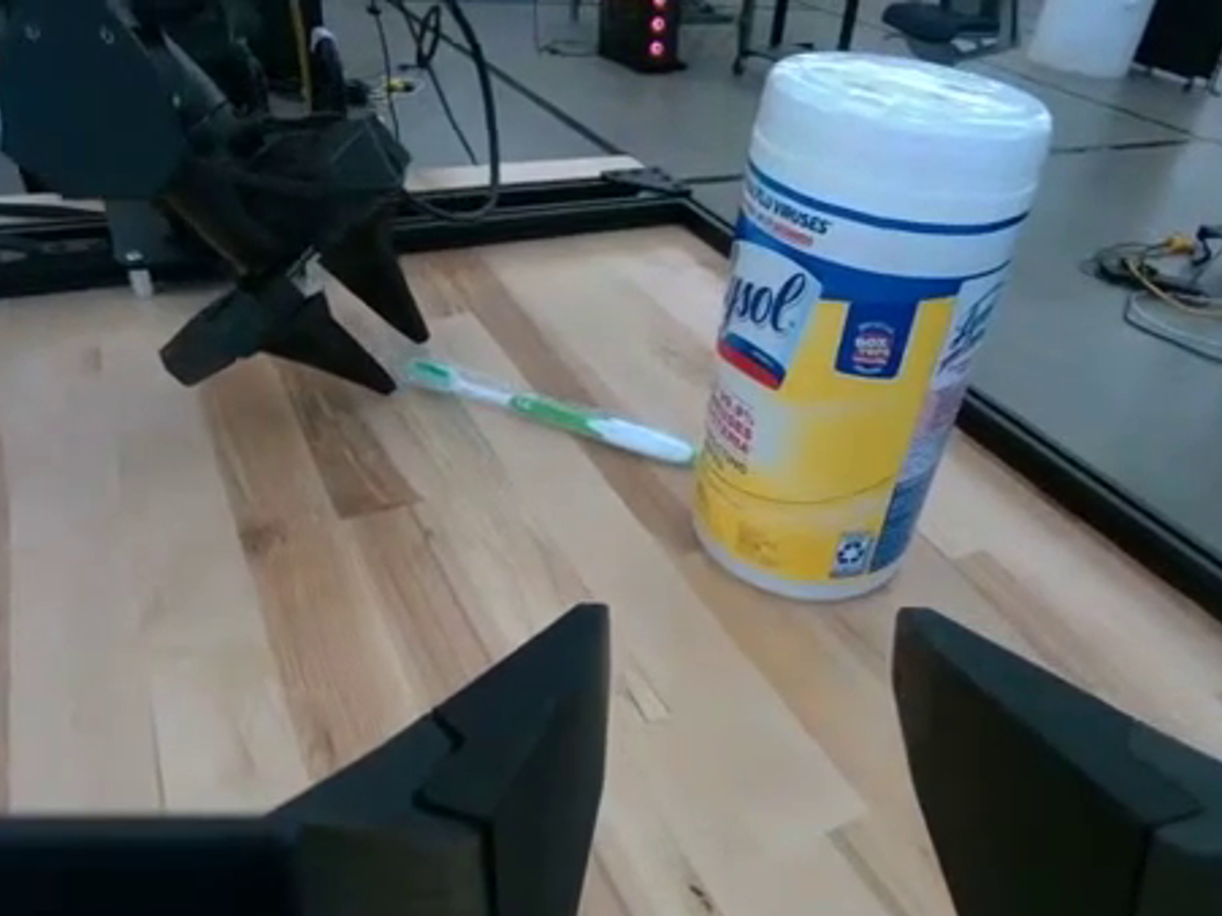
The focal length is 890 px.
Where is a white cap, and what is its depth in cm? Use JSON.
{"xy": [900, 136], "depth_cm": 28.4}
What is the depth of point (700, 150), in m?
3.737
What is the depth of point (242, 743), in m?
0.315
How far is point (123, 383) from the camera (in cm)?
48.5
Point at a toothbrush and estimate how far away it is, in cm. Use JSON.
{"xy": [432, 375], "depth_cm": 50.8}
